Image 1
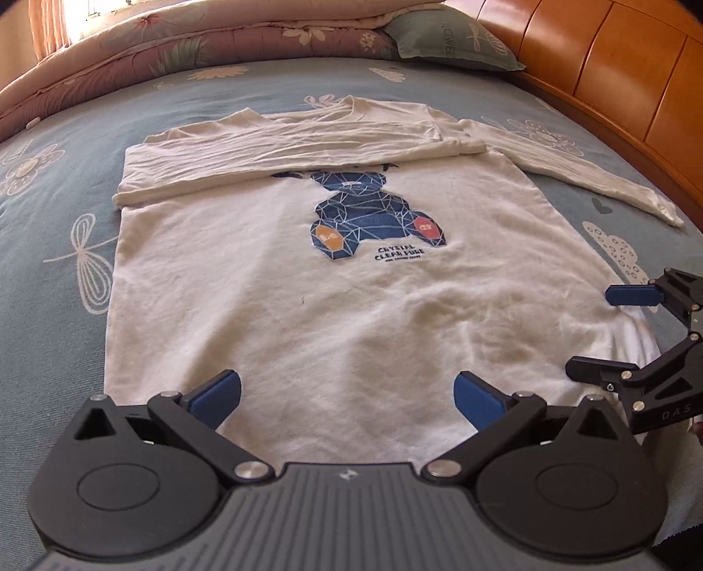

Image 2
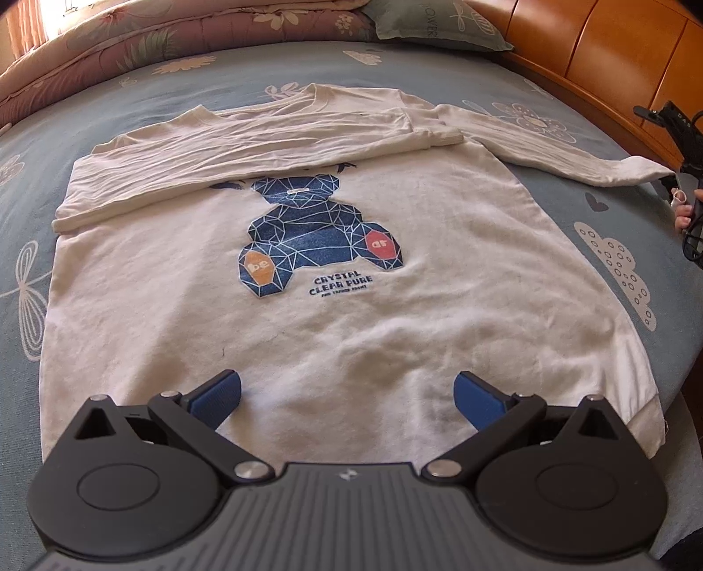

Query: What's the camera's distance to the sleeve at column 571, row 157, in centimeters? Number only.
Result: 36.2
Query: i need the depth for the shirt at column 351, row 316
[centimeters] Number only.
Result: 17.5
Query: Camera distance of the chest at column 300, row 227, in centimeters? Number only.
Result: 21.6
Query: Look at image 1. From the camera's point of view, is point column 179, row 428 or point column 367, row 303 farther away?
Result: point column 367, row 303
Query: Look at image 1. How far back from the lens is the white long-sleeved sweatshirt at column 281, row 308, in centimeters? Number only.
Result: 18.6
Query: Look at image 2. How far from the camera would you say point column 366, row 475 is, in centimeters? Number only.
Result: 5.9
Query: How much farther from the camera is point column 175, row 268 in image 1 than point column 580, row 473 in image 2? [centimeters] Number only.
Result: 15.1
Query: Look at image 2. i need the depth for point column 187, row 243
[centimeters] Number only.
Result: 19.9
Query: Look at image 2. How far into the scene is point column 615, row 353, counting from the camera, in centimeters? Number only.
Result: 17.8
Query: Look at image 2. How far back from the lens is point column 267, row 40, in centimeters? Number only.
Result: 64.2
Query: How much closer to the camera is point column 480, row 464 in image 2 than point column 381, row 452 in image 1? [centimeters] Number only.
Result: 8.1
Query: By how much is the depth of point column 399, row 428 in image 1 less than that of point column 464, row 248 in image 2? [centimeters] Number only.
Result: 7.0
